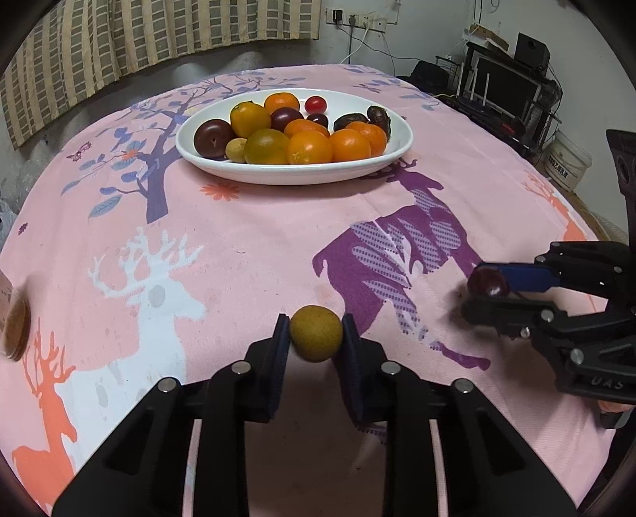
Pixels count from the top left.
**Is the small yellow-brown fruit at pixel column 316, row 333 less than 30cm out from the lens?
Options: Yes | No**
Yes

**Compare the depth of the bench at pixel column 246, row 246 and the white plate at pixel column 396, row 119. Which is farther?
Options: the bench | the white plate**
the white plate

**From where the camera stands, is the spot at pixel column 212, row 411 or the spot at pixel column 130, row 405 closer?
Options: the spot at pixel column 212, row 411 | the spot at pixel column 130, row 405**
the spot at pixel column 212, row 411

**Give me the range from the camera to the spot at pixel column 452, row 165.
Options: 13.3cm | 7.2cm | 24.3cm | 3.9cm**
24.3cm

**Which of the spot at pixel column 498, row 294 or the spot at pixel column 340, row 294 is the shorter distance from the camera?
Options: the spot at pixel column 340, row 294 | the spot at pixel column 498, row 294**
the spot at pixel column 498, row 294

